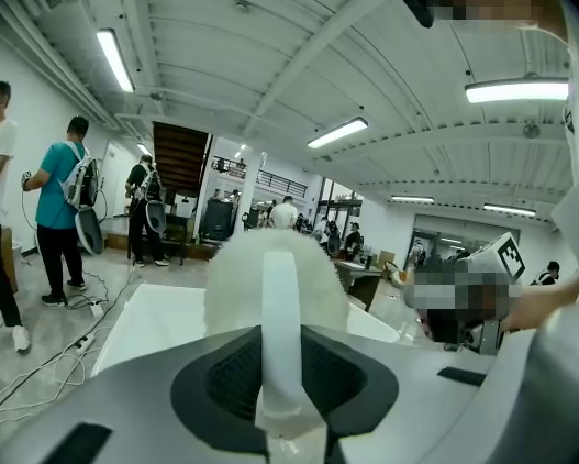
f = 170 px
Please identify which of the point at (125, 250) and the point at (423, 167) is nearest the camera.
=> the point at (125, 250)
Which lies at a shorter distance from the camera: the point at (273, 119) or the point at (304, 146)?
=> the point at (273, 119)
Find the distance between the point at (163, 242) and the camera. (in m)
=> about 2.45 m
What distance is there between the point at (159, 249) and the point at (304, 146) (m)?
=> about 3.43 m
How much further from the camera does the point at (188, 194) appear to be than the point at (159, 249) (m)?
=> about 1.36 m
